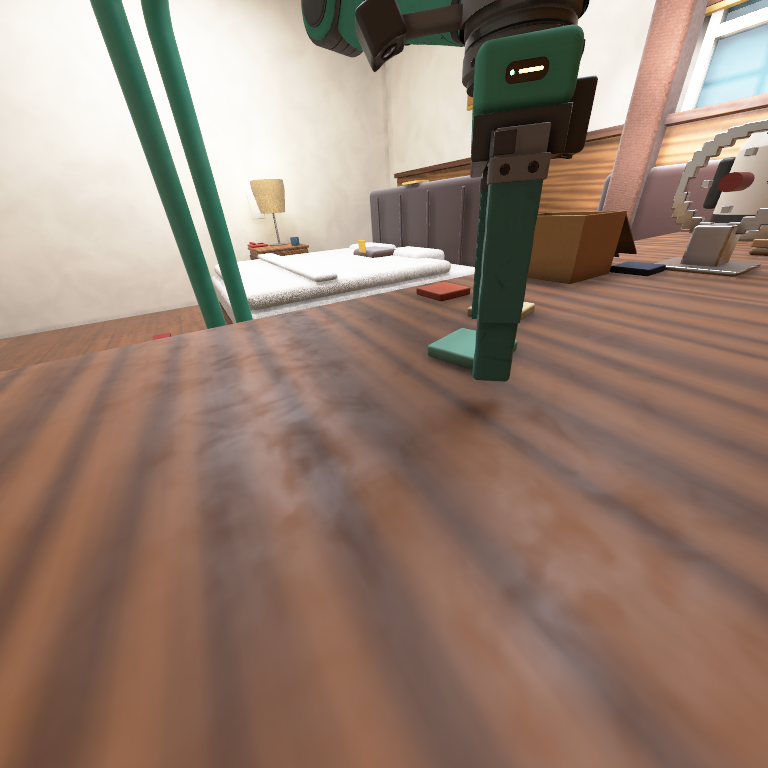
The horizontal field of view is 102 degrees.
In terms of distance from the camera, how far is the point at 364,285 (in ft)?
6.374

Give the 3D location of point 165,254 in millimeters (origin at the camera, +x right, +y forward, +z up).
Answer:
(-2375, 3355, 1408)

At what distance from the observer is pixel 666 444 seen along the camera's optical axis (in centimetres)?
17.7

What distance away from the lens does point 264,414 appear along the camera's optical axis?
0.227 metres

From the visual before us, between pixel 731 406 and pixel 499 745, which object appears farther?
pixel 731 406

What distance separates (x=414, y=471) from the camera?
17.0 centimetres

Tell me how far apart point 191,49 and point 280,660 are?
4.582 m

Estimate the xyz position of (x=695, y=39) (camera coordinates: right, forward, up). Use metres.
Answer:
(1.667, 1.652, 1.843)

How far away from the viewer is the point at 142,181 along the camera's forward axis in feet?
9.984

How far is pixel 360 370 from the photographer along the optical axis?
11.04 inches

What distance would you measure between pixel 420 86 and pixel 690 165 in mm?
4071

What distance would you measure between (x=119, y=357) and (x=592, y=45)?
10.895 feet

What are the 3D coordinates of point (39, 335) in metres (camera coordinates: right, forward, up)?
(-3.339, 2.992, 0.470)

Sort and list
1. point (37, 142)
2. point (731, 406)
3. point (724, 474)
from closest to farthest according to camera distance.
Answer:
point (724, 474)
point (731, 406)
point (37, 142)

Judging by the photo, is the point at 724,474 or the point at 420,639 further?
the point at 724,474

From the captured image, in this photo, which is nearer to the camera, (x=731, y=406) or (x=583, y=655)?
(x=583, y=655)

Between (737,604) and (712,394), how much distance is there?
16.8cm

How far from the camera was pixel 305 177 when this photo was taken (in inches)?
148.02

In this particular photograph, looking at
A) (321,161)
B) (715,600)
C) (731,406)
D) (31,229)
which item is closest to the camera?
(715,600)

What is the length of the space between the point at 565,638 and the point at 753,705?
0.047 metres

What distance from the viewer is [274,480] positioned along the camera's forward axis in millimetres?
170

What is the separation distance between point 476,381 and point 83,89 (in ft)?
14.312

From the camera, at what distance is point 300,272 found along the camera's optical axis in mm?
1982
